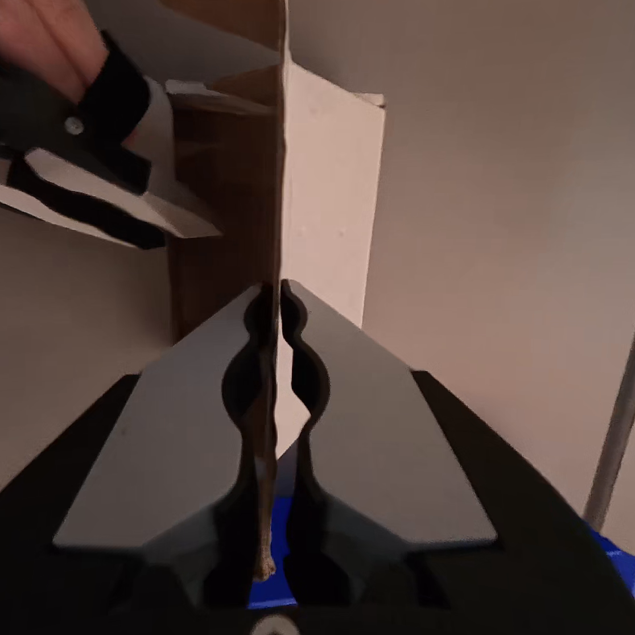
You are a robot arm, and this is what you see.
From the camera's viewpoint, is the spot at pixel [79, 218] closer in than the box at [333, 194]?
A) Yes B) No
B) No
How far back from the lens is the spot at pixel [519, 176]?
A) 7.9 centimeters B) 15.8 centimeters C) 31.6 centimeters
C) 31.6 centimeters
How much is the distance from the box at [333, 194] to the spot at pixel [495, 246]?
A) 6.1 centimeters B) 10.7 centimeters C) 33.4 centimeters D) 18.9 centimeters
D) 18.9 centimeters
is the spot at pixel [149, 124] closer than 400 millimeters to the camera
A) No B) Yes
B) Yes
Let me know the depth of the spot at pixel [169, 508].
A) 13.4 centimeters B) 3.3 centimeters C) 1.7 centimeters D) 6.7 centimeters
D) 6.7 centimeters
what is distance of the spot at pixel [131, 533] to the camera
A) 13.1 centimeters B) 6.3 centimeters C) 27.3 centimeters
B) 6.3 centimeters
